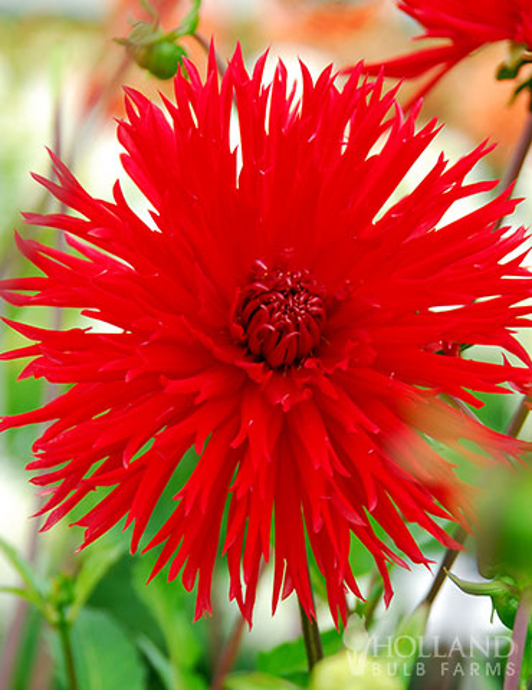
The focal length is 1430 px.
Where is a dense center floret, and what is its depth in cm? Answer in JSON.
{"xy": [281, 315], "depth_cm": 44.0}
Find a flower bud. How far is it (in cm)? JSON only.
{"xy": [160, 58], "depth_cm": 46.3}
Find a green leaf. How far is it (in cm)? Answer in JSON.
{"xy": [295, 654], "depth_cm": 47.3}
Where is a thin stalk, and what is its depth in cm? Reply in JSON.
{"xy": [443, 569], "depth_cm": 40.4}
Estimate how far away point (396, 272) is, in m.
0.41
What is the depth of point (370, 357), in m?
0.40
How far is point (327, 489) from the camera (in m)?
0.39
